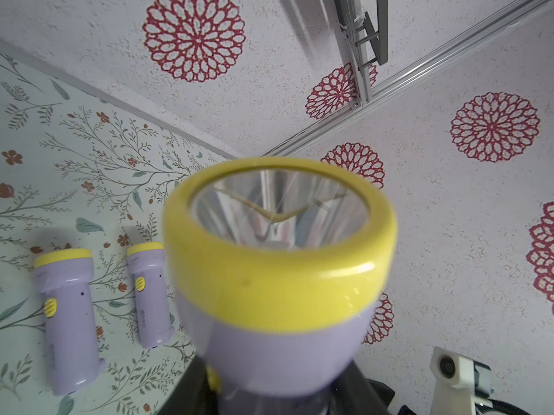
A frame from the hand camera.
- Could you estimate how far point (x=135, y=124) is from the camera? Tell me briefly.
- From the viewpoint of this photo, point (x=135, y=124) is 16.7 in away.
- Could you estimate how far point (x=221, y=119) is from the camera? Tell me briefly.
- From the viewpoint of this photo, point (x=221, y=119) is 23.3 in away.
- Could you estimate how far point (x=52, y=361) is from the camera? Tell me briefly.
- From the viewpoint of this photo, point (x=52, y=361) is 8.1 in away.
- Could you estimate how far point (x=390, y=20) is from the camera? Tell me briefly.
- From the viewpoint of this photo, point (x=390, y=20) is 19.9 in away.
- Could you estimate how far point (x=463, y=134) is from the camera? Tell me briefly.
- From the viewpoint of this photo, point (x=463, y=134) is 25.1 in away.
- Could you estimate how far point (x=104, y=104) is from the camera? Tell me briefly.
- From the viewpoint of this photo, point (x=104, y=104) is 15.1 in away.
